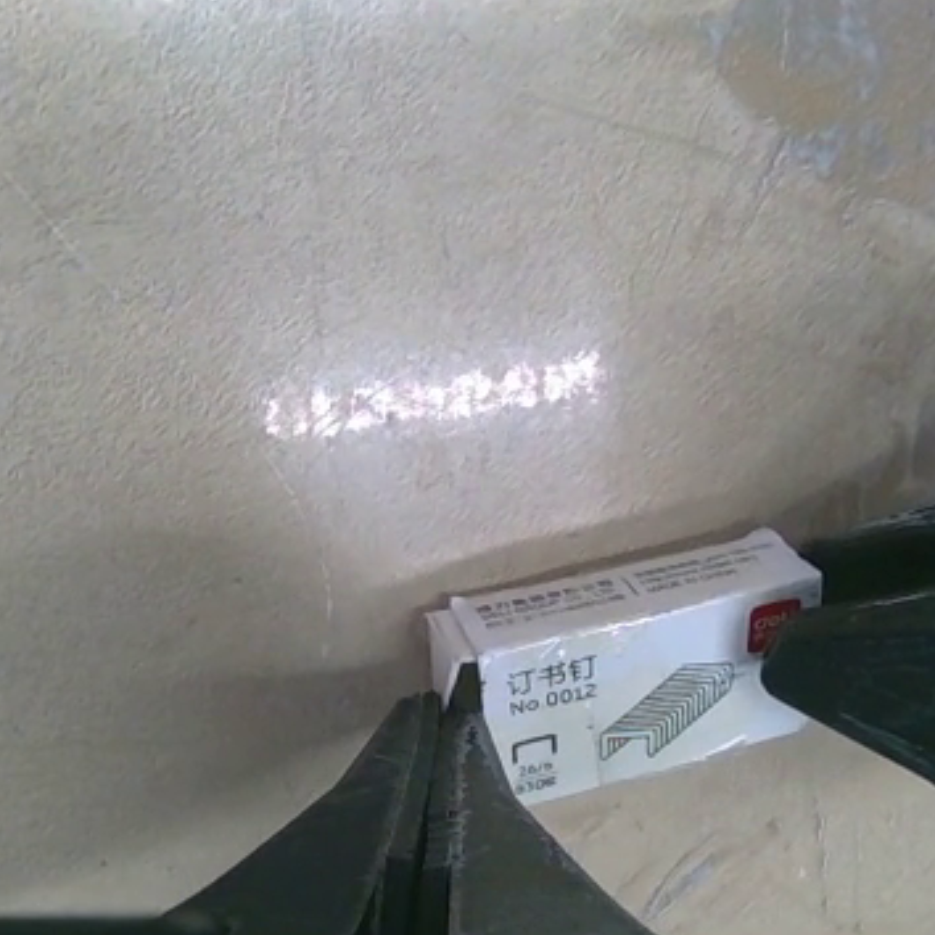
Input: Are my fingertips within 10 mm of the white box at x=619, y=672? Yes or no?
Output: No.
